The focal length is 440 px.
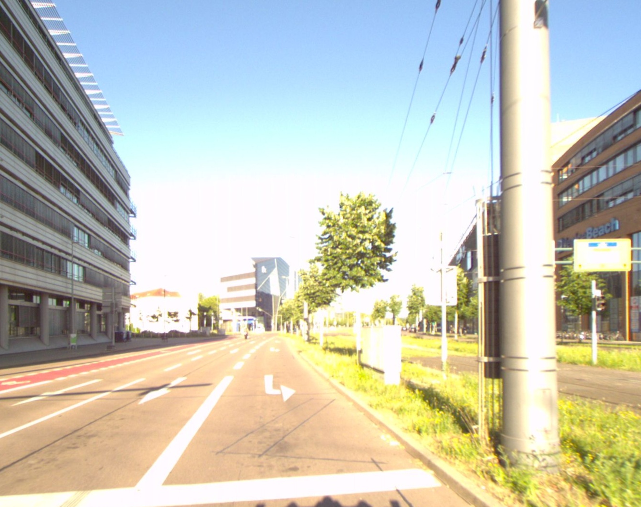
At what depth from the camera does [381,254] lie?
14.6m

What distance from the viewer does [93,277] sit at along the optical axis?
3930 centimetres

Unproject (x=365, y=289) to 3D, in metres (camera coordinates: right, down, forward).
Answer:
(1.34, 1.24, 14.59)

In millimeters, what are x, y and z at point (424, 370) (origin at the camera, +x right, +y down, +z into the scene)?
(4006, 4683, 17571)

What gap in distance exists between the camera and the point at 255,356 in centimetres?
2414

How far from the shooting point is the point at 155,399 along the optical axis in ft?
32.1

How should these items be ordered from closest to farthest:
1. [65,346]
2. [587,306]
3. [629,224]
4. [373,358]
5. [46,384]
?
[373,358]
[46,384]
[65,346]
[587,306]
[629,224]

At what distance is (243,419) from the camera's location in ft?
24.7

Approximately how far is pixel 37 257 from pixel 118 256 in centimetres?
2233

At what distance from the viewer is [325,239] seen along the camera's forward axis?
1493cm

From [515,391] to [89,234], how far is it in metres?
42.4

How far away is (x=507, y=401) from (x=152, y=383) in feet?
37.0

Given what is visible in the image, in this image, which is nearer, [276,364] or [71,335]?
[276,364]

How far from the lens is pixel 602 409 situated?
985cm

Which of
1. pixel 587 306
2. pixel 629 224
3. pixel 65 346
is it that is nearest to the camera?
pixel 65 346

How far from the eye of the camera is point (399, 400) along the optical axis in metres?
8.44

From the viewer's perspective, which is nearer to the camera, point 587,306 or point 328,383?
point 328,383

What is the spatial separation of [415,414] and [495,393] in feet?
7.63

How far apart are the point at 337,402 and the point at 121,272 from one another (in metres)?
48.0

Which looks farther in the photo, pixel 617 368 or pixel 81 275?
pixel 81 275

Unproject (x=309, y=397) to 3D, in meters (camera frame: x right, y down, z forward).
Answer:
(-0.30, 3.34, 9.86)

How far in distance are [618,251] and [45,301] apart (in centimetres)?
4045

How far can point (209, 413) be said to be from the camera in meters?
8.09
